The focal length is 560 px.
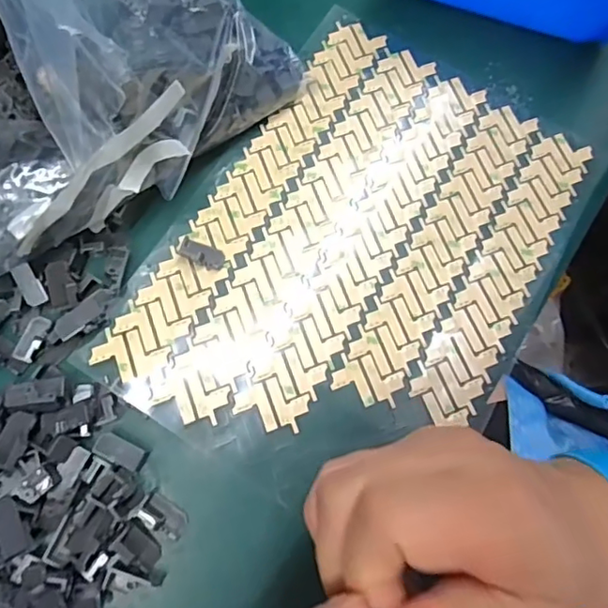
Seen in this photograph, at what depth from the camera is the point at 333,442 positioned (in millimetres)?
269

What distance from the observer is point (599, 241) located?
2.177ft

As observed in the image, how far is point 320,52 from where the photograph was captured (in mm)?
312

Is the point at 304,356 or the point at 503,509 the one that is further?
the point at 304,356

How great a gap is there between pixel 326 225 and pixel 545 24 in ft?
0.601

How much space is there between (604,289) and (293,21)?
0.526m

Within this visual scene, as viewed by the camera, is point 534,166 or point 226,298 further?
point 534,166

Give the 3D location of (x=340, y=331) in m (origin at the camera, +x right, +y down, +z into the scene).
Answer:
(0.018, 0.013, 0.280)

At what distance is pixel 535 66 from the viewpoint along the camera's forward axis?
1.049ft

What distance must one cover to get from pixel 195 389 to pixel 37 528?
0.083 m

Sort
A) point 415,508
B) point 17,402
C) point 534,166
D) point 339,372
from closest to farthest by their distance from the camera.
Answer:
point 415,508 → point 17,402 → point 339,372 → point 534,166

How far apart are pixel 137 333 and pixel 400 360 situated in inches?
4.97

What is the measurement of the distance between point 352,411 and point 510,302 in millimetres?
97

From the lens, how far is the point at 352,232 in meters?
0.292

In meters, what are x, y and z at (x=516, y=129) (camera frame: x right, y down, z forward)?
(0.122, -0.100, 0.311)

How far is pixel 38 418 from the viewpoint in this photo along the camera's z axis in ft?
0.835

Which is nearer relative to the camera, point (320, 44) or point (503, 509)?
point (503, 509)

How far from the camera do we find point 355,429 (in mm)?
272

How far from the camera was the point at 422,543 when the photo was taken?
157 mm

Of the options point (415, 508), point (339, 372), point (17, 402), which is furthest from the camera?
point (339, 372)

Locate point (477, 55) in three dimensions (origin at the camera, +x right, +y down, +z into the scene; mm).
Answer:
(105, -149, 321)

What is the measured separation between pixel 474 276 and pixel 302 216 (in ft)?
0.309

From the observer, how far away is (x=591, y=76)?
0.324 metres
